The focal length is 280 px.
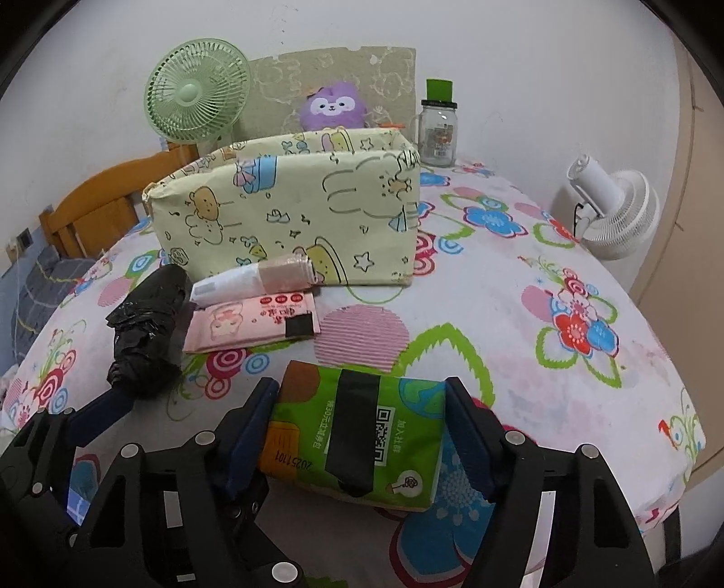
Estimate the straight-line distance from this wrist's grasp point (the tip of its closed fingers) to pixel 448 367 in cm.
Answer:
5.4

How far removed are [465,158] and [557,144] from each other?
307mm

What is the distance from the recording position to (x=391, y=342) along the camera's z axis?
0.544ft

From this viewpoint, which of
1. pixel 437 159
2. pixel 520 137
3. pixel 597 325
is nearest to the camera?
pixel 597 325

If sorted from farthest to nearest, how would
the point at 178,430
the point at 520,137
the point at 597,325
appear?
the point at 520,137, the point at 597,325, the point at 178,430

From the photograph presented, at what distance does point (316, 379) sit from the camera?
0.384 feet

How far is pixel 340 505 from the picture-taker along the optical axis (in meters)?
0.097

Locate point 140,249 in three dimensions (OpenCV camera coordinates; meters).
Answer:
(-0.310, -0.085, 0.296)

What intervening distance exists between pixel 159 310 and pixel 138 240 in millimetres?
285

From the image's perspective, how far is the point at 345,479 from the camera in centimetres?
8.7

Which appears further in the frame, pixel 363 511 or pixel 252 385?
pixel 252 385

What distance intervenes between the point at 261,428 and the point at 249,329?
84 mm

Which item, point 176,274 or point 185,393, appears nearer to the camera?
point 185,393

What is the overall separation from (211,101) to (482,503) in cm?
58.9

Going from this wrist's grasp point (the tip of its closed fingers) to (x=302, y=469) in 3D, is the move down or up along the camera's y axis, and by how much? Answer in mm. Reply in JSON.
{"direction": "down", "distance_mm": 23}

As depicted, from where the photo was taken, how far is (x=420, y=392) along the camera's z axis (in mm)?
105

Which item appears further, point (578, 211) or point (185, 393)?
point (578, 211)

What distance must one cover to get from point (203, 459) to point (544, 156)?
0.878 meters

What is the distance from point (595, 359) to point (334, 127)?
54.2 cm

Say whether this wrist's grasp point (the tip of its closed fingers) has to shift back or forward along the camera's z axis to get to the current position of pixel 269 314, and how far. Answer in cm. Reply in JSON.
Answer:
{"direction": "forward", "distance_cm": 4.4}

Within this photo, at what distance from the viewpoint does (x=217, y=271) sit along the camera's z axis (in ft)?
0.632

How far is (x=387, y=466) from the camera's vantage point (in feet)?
0.288

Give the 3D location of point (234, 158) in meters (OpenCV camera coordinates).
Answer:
(-0.141, -0.170, 0.256)

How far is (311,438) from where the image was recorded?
0.098m

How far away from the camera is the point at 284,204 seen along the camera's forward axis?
6.14 inches

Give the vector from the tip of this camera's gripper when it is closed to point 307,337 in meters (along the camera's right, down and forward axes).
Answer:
(-0.033, -0.020, 0.041)

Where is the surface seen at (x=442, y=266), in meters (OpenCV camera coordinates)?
(0.069, -0.036, 0.222)
